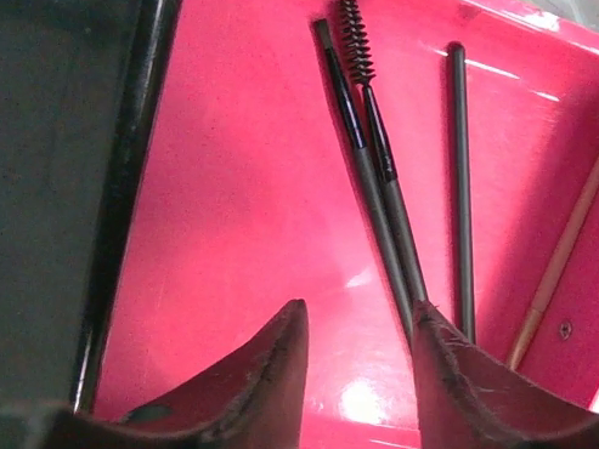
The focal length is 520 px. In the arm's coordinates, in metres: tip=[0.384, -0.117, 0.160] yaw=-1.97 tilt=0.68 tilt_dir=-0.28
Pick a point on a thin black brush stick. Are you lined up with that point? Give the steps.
Thin black brush stick: pixel (367, 178)
Going straight down, the gripper lands at: (368, 283)
Error right in the image ≈ 0.000 m
Error up in the image ≈ 0.036 m
Image right, in the arm's axes = (cos(yaw), sin(yaw)) = (cos(-1.97), sin(-1.97)) = (-0.389, -0.921)
Image up, in the arm's axes = (-sin(yaw), cos(yaw)) = (0.921, -0.389)
Move = error right × image right + error up × image up = 0.000 × (-0.389, -0.921) + 0.036 × (0.921, -0.389) = (0.033, -0.014) m
Target = tip + move = (0.384, -0.117) + (0.033, -0.014) = (0.417, -0.131) m
Distance to move = √(0.033² + (-0.014)²) = 0.036 m
Lined up (within 0.02 m)? 0.036 ≥ 0.02, so no
